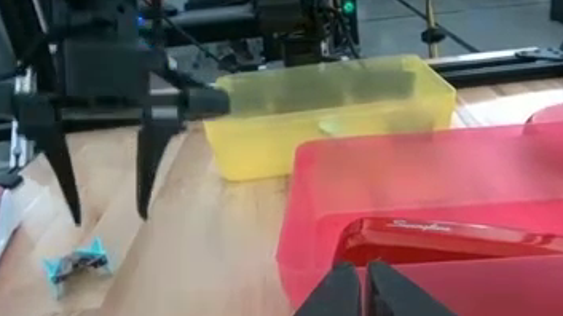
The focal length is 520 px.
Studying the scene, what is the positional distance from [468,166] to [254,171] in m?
0.212

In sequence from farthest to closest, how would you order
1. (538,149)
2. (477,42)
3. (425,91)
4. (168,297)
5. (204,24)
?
(477,42)
(204,24)
(425,91)
(538,149)
(168,297)

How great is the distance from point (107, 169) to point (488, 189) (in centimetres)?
42.3

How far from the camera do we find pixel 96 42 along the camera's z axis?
0.349 meters

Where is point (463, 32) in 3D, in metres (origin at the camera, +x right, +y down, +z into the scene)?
(1.648, -1.126, 4.643)

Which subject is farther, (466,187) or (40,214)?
(40,214)

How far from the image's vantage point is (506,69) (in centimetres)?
73.0

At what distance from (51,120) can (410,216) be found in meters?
0.286

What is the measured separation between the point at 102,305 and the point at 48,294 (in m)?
0.053

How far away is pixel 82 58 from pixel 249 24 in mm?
933

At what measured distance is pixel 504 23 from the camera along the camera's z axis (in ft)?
15.726

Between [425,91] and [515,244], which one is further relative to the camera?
[425,91]

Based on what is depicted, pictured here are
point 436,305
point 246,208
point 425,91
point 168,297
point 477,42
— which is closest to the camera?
point 436,305

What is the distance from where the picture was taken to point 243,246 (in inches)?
16.73

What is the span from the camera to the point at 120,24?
0.368 meters

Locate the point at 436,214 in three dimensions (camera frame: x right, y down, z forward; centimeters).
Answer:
(13.2, 4.8, 43.1)

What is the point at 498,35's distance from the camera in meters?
4.398

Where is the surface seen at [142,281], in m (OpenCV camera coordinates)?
(-0.106, 0.096, 0.399)

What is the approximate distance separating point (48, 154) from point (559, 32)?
4811 mm

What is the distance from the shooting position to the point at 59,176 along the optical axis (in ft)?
1.240

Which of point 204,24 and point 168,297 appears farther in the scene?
point 204,24

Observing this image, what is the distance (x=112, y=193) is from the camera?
0.553 m

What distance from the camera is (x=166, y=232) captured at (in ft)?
1.520
